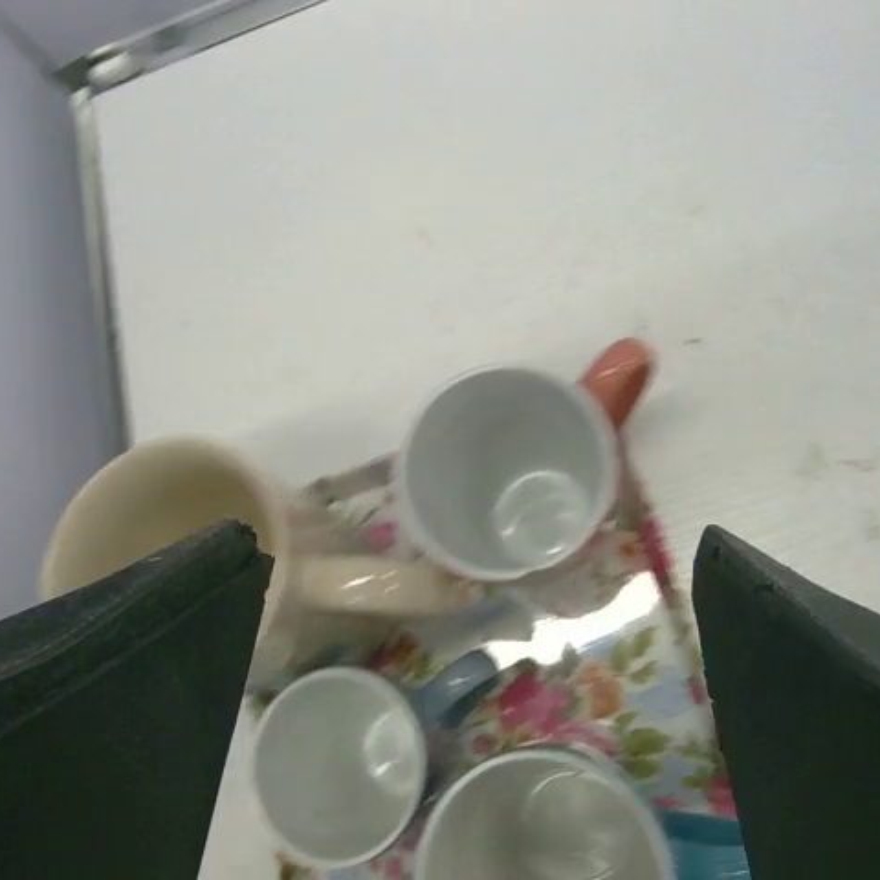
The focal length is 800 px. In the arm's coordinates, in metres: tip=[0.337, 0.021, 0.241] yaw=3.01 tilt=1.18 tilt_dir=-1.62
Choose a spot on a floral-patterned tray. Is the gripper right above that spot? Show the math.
Floral-patterned tray: at (602, 688)
Where the gripper would land: (590, 624)
Offset right in the image ≈ 0.004 m
Offset up in the image ≈ -0.029 m
Image right, in the arm's axes = (cos(yaw), sin(yaw)) = (cos(3.01), sin(3.01)) = (-0.991, 0.131)
Image up, in the arm's axes = (-sin(yaw), cos(yaw)) = (-0.131, -0.991)
Move = offset right × image right + offset up × image up = 0.004 × (-0.991, 0.131) + (-0.029) × (-0.131, -0.991) = (0.000, 0.029) m
New position = tip + move = (0.337, 0.021) + (0.000, 0.029) = (0.337, 0.050) m
Length of the move = √(0.000² + 0.029²) = 0.029 m
Lined up (within 0.02 m)? 0.029 ≥ 0.02, so no
